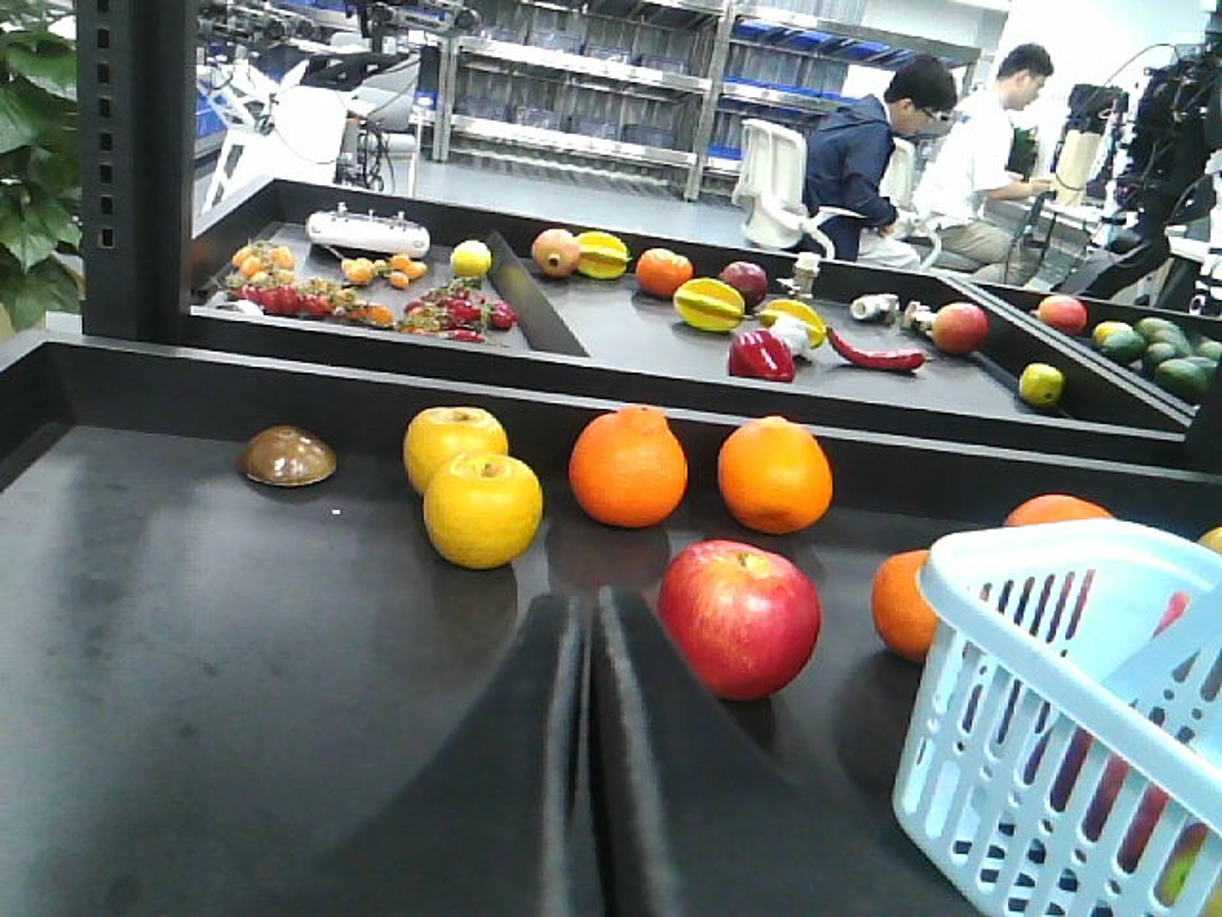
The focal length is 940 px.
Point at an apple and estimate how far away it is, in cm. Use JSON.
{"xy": [739, 612], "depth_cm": 54.1}
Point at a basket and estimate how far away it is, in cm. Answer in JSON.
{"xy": [1054, 715], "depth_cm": 40.0}
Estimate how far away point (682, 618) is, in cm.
55.9
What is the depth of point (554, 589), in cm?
66.1
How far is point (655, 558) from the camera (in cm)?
73.1
